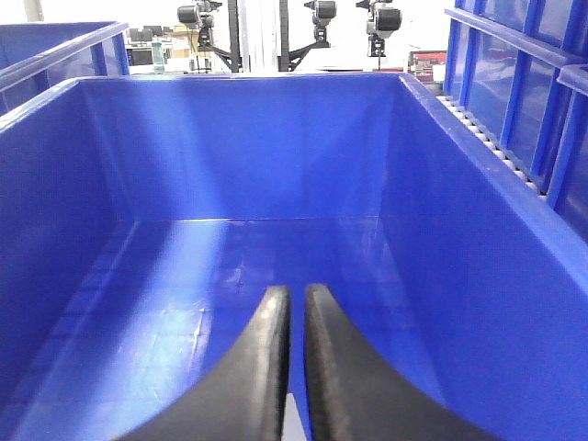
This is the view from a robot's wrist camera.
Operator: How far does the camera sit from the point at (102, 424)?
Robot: 306 millimetres
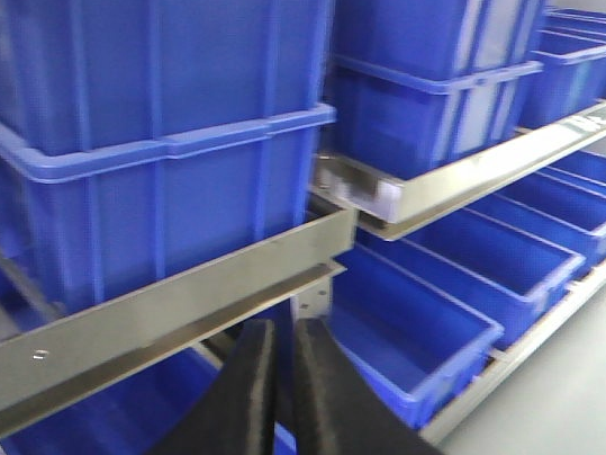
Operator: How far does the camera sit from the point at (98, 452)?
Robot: 1011 millimetres
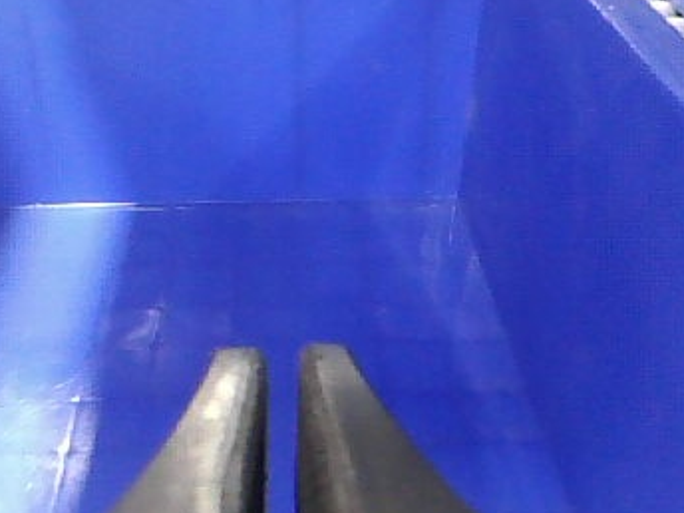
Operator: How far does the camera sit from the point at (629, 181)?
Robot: 303 millimetres
